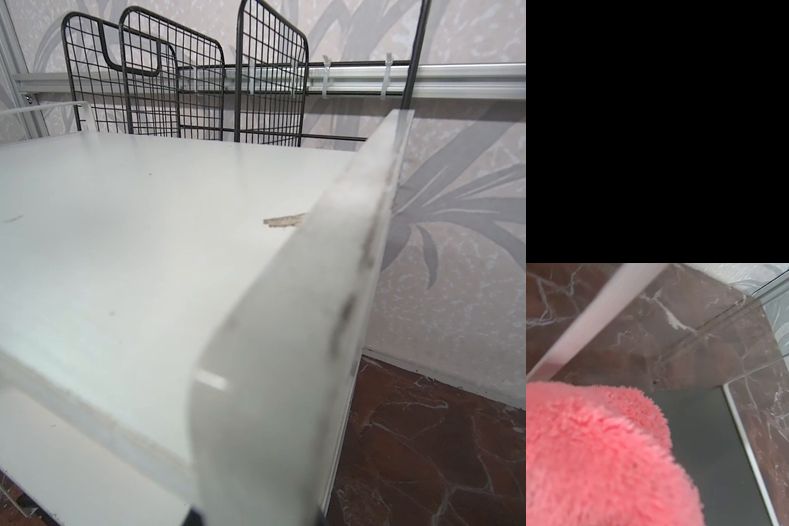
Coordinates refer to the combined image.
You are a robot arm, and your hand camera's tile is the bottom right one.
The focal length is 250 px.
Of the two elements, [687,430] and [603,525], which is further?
[687,430]

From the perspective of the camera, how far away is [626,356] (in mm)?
249

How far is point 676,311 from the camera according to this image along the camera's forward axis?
361 millimetres

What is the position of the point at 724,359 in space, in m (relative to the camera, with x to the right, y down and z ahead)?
(0.094, -0.046, 0.427)

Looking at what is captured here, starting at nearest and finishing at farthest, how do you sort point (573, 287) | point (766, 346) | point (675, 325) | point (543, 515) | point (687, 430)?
point (543, 515), point (573, 287), point (687, 430), point (675, 325), point (766, 346)

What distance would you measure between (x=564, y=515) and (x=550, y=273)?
8.32 inches

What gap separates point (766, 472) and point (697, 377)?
17.3cm

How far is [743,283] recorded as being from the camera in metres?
0.662

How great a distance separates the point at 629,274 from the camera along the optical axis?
0.068m

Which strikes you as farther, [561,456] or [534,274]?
[534,274]

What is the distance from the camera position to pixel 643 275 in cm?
6.8

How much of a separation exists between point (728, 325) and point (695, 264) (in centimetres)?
11.8

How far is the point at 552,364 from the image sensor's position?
0.097m

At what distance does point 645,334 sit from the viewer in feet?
0.940

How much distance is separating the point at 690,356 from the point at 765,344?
33.3 centimetres

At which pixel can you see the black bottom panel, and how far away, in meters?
(726, 472), 0.310 meters

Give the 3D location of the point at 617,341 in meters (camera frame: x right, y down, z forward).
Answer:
(-0.039, -0.047, 0.246)

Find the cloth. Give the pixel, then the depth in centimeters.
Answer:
(545, 511), 4.8 centimeters

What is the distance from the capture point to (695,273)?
1.506 ft
